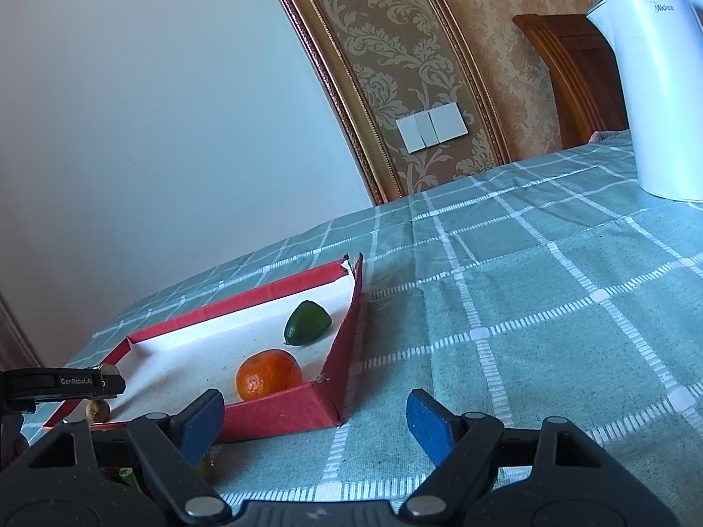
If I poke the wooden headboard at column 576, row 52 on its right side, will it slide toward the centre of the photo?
Yes.

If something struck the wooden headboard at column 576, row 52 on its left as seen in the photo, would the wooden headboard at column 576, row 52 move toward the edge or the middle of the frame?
The edge.

